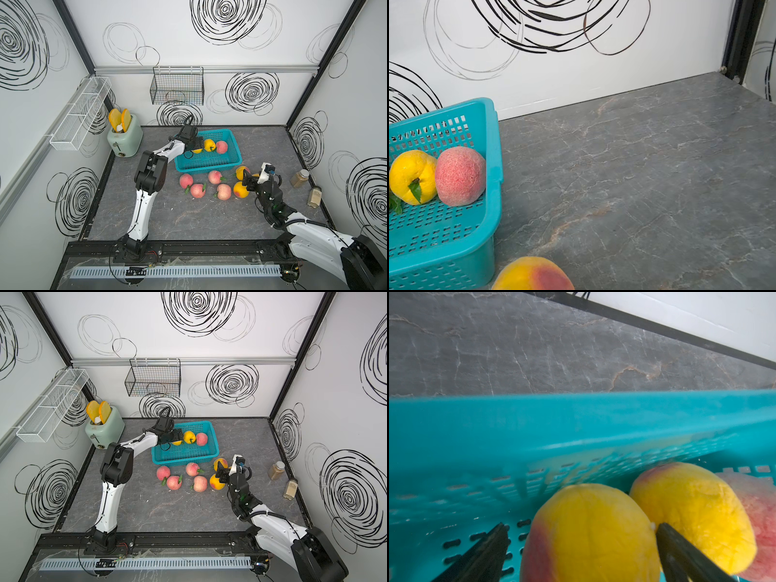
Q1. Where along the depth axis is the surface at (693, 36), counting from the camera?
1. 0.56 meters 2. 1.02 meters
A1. 1

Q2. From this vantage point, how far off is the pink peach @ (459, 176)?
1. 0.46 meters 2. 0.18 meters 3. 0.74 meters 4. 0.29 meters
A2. 4

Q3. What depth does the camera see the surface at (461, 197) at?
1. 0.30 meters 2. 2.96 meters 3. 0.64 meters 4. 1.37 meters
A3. 1

